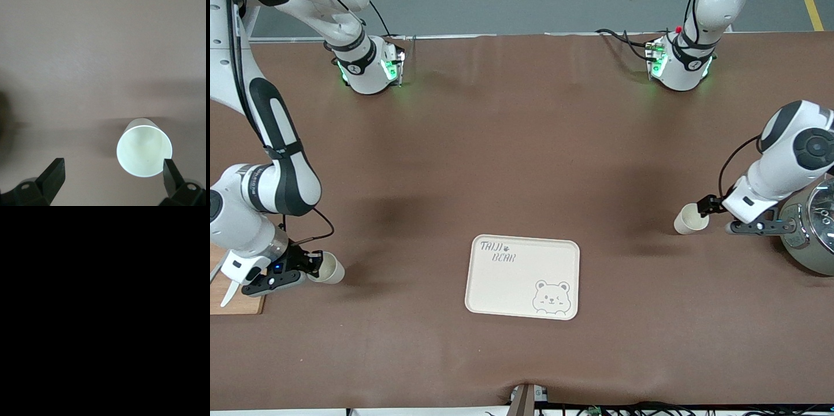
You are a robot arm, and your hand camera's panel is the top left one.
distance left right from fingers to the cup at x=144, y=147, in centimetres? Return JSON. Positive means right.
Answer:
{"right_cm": 4.6}
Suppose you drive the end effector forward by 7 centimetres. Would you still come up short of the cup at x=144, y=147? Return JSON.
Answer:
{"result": true}
